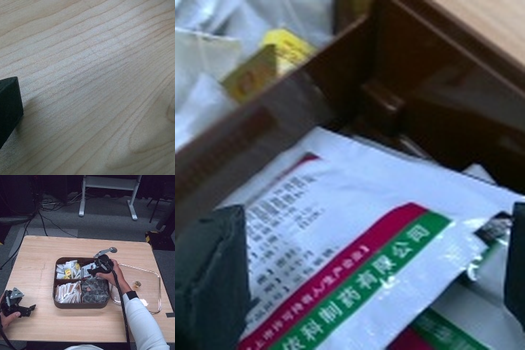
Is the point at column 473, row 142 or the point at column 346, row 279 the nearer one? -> point at column 346, row 279
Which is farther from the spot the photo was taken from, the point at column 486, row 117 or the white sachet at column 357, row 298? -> point at column 486, row 117
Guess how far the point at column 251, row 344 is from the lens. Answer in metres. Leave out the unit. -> 0.089
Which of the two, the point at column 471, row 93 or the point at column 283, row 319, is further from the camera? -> point at column 471, row 93
